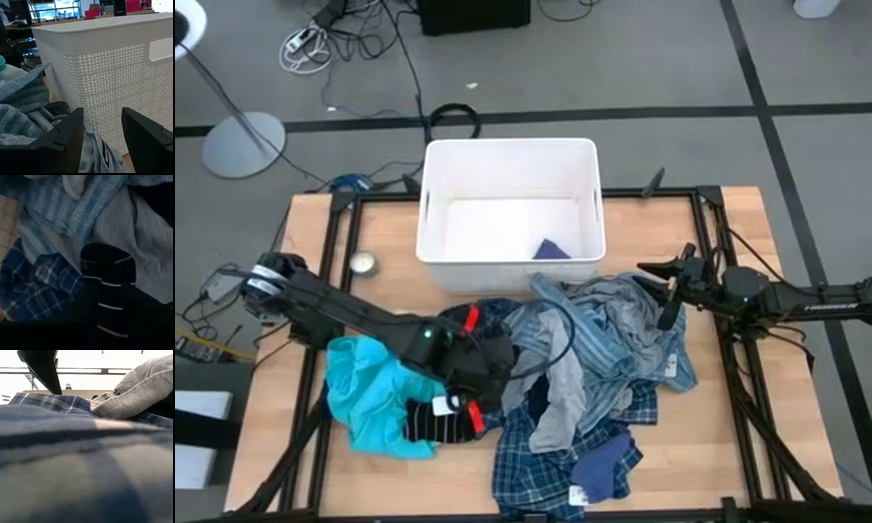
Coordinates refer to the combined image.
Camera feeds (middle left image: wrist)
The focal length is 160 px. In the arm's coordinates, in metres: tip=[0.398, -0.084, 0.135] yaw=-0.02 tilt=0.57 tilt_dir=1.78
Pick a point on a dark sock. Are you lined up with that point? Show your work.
Dark sock: pixel (106, 279)
Going straight down, the gripper lands at: (110, 289)
Offset right in the image ≈ -0.003 m
Offset up in the image ≈ 0.008 m
Image right, in the arm's axes = (cos(yaw), sin(yaw)) = (cos(-0.02), sin(-0.02)) = (1.000, -0.020)
Image up, in the arm's axes = (-sin(yaw), cos(yaw)) = (0.020, 1.000)
Move = offset right × image right + offset up × image up = -0.003 × (1.000, -0.020) + 0.008 × (0.020, 1.000) = (-0.003, 0.008) m
New position = tip + move = (0.398, -0.084) + (-0.003, 0.008) = (0.395, -0.076) m
Distance to move = √((-0.003)² + 0.008²) = 0.009 m
Lined up (within 0.02 m)? 0.009 < 0.02, so yes
